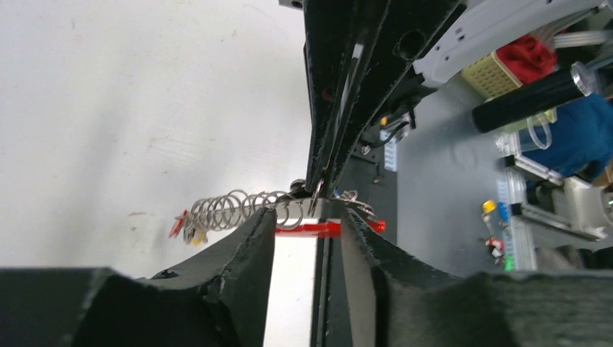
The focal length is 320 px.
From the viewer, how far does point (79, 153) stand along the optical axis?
0.331m

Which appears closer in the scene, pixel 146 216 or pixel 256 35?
pixel 146 216

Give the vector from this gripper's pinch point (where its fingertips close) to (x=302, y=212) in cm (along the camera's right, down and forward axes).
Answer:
(-0.3, 0.1, 1.7)

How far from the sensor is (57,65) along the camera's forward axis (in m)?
0.341

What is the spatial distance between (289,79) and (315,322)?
36.3cm

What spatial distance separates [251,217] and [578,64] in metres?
0.788

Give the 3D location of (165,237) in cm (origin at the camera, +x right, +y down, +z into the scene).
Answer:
(-16.4, 6.9, 35.3)

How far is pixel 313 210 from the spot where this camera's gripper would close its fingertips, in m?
0.015

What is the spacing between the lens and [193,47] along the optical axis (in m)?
0.430

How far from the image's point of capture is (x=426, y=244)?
1.873 ft

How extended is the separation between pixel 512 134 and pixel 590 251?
436 mm

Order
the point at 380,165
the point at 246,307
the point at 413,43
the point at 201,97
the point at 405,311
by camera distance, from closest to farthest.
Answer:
the point at 405,311, the point at 246,307, the point at 413,43, the point at 201,97, the point at 380,165

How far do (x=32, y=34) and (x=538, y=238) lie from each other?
3.513 feet

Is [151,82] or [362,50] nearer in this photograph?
[362,50]

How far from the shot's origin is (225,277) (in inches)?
2.72

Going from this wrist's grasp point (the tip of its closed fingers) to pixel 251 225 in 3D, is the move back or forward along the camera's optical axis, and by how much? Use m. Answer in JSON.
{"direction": "back", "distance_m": 0.034}

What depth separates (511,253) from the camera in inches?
27.90

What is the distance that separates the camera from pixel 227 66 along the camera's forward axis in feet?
1.477

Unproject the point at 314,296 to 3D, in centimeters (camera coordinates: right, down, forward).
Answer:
(0.5, 16.4, 43.0)

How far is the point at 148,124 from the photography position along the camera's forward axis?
14.75 inches

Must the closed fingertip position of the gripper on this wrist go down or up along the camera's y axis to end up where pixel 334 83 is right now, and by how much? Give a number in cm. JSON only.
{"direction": "up", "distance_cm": 5.4}

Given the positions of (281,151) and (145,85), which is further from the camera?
(281,151)

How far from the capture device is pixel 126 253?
329 mm

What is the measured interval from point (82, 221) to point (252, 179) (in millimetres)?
194

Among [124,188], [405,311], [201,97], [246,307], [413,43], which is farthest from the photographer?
[201,97]

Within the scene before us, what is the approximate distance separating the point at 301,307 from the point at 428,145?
419 mm

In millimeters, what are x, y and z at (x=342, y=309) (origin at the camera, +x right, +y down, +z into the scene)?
(45, 190, 448)
